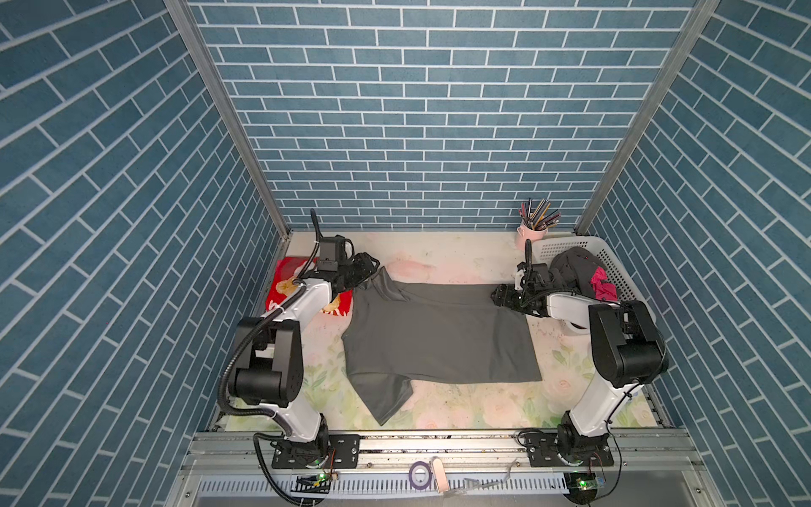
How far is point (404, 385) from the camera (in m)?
0.828
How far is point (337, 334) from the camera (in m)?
0.951
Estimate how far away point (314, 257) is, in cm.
73.9
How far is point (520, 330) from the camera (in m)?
0.963
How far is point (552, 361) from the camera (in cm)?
90.6
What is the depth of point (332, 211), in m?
1.202
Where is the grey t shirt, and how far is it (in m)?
(398, 338), 0.946 m
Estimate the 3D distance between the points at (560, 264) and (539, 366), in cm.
35.7
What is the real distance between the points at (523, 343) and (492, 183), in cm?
54.9
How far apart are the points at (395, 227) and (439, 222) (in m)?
0.181
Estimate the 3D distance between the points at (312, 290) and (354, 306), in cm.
40.9
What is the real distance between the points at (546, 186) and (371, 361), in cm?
84.2
